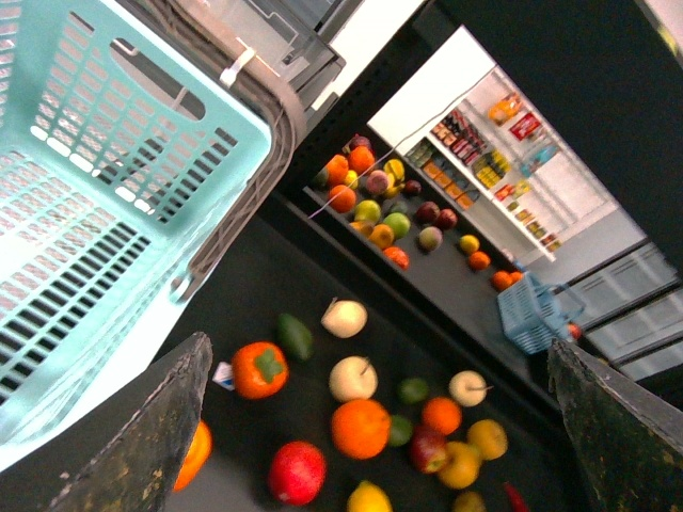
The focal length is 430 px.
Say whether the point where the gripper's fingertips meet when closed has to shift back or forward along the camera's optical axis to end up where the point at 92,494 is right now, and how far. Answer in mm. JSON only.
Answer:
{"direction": "back", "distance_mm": 42}

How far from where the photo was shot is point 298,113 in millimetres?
245

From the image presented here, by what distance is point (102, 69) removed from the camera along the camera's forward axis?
0.405 metres

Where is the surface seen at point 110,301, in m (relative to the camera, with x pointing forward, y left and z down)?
(0.425, 0.232, 0.041)

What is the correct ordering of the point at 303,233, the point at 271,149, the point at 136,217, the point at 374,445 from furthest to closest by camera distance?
the point at 303,233 > the point at 374,445 > the point at 136,217 > the point at 271,149

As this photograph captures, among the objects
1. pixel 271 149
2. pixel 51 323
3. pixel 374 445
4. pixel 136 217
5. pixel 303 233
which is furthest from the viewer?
pixel 303 233

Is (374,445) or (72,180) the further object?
(374,445)

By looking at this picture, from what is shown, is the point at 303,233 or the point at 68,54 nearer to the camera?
the point at 68,54

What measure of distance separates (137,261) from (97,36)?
0.221 m

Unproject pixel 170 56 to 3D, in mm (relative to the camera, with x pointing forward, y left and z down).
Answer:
(395, 160, -191)

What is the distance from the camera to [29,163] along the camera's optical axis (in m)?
0.445

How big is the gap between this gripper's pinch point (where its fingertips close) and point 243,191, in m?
0.170

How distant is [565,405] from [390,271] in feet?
3.185

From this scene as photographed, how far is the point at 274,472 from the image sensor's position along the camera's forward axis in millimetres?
571

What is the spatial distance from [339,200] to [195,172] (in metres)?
0.702

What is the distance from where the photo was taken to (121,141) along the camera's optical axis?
450mm

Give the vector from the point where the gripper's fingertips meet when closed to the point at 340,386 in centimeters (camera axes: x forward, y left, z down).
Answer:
(65.0, 0.9, 20.2)

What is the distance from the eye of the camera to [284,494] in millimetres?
559

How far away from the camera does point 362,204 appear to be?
3.984 ft

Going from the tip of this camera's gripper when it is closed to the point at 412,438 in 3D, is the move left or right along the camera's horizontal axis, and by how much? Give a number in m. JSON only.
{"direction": "right", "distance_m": 0.129}

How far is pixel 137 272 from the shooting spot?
0.457 meters

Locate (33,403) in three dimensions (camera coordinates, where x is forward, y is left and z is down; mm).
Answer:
(352, 256, 120)

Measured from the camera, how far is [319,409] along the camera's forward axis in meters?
0.728

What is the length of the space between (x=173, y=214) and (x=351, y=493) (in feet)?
1.659

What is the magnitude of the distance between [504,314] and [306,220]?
3.311 ft

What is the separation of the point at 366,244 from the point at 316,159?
258 mm

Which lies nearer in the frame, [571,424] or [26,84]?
[571,424]
